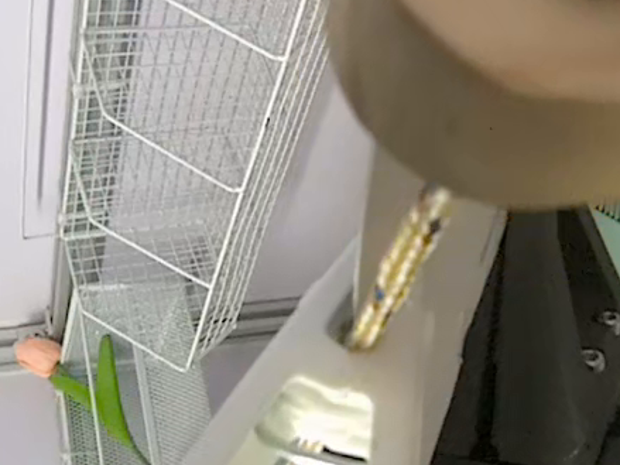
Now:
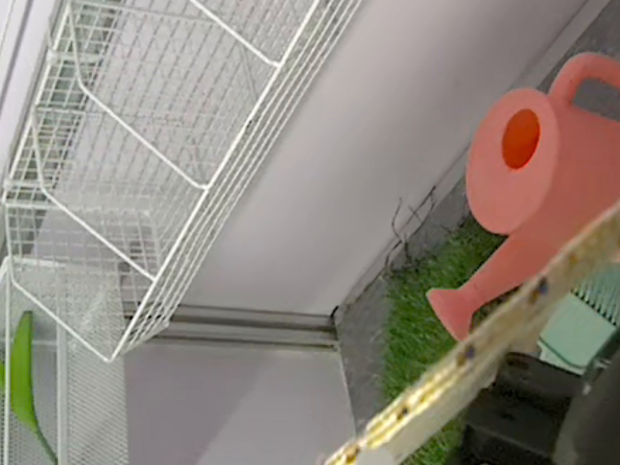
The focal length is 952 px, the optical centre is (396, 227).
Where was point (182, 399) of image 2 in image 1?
hidden
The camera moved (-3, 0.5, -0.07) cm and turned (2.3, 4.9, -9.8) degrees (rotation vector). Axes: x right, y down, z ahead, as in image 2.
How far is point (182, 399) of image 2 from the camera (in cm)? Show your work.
Same point in image 1: hidden, so can't triangulate
Depth ≈ 101.9 cm
